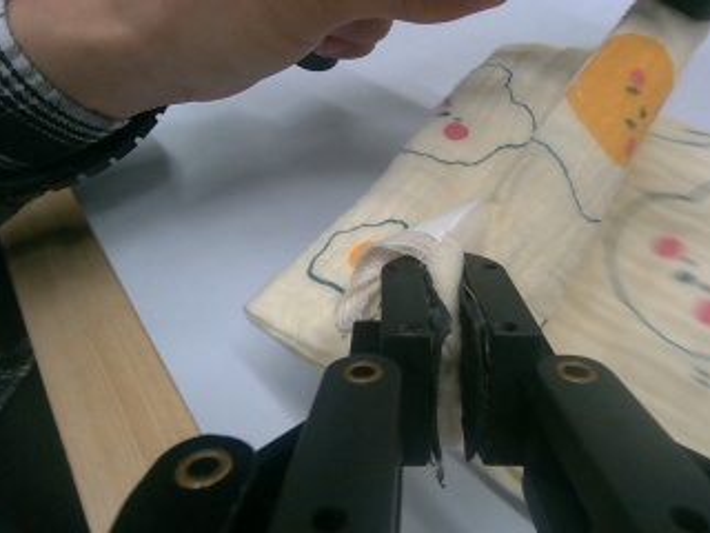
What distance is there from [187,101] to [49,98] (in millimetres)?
46

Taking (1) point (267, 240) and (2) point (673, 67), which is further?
(1) point (267, 240)

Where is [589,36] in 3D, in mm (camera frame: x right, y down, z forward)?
(116, -114, 228)

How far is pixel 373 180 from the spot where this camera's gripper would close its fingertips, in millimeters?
110

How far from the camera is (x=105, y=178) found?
0.26 m

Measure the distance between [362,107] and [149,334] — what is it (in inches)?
5.61

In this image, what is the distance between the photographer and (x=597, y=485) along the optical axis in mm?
50

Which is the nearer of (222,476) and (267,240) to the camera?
(222,476)

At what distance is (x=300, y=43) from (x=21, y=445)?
0.25 m

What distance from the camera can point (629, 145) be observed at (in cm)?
13.2

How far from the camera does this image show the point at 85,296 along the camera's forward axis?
227 mm

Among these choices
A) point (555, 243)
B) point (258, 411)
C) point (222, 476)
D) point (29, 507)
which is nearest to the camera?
point (222, 476)

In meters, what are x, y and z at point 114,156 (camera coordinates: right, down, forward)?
(-0.102, -0.047, 0.215)

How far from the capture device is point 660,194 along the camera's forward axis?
16.0 centimetres

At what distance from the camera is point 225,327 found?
189 millimetres

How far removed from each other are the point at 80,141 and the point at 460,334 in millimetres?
179

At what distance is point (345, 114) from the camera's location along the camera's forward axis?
0.24 meters

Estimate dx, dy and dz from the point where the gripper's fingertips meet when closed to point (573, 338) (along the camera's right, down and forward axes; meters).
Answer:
(0.045, 0.014, 0.023)

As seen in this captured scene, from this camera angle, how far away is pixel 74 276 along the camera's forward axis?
0.24m

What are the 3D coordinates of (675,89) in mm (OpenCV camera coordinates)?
(136, -75, 192)

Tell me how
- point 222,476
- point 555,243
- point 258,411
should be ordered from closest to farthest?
point 222,476
point 555,243
point 258,411

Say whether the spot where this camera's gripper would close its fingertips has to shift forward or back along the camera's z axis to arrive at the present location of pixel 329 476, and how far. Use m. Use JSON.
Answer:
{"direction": "back", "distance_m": 0.058}

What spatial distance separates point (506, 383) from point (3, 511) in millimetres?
272

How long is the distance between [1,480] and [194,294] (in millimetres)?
151

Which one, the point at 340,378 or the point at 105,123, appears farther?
the point at 105,123

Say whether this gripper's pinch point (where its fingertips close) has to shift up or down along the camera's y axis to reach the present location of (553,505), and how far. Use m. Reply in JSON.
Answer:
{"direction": "down", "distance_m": 0.026}

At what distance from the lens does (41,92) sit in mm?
180
